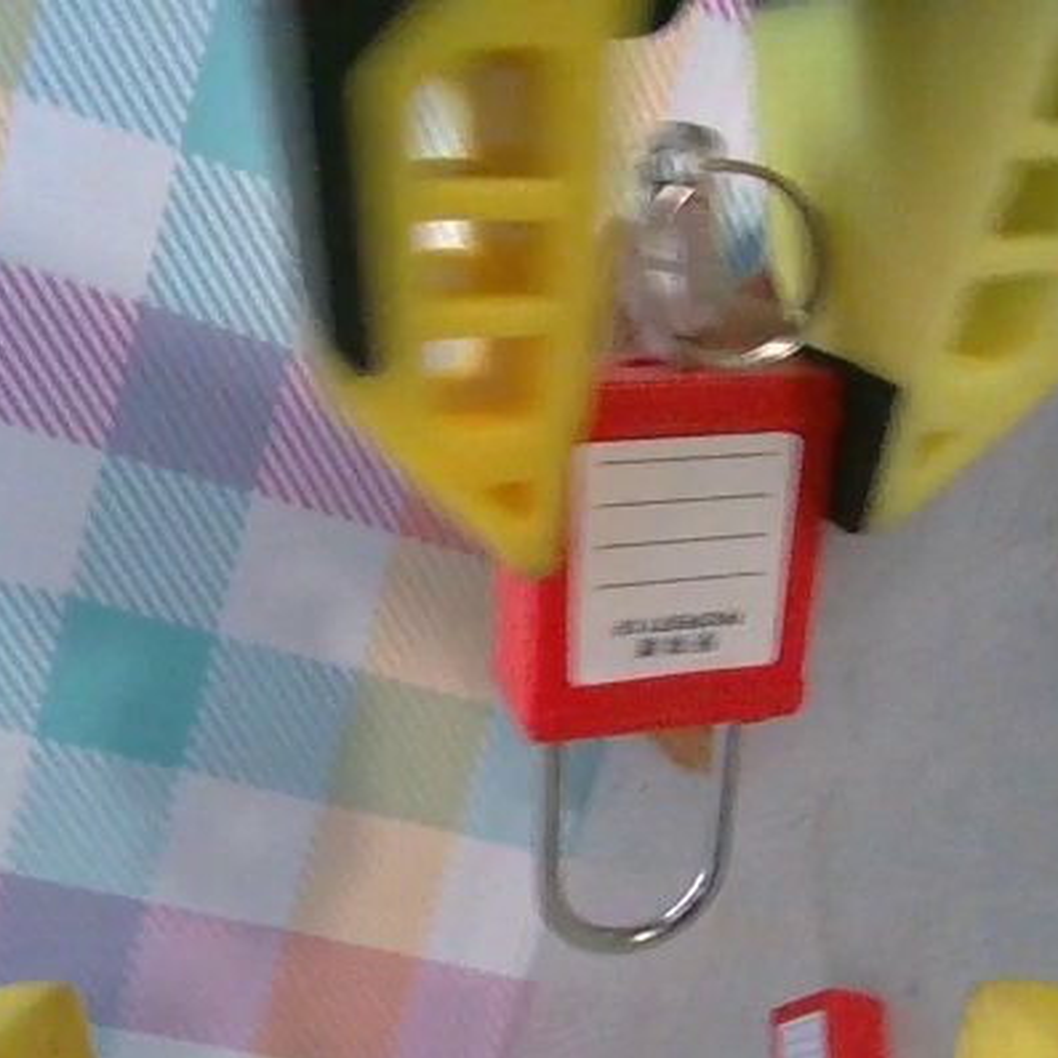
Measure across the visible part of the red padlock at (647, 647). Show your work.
True span ≈ 4.0 cm
Edge pixels: (499, 628), (803, 667)
Span in the image = √((803 − 499)² + (667 − 628)²) = 306 px
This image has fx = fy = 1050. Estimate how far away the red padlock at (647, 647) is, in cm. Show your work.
Depth = focal length × true span ÷ span in the image = 1050 × 4.0 ÷ 306 = 13.7 cm
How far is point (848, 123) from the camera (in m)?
0.11
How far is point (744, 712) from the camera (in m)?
0.14
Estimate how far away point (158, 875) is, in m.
0.65
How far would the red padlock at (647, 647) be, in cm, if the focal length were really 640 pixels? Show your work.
Depth = focal length × true span ÷ span in the image = 640 × 4.0 ÷ 306 = 8.4 cm
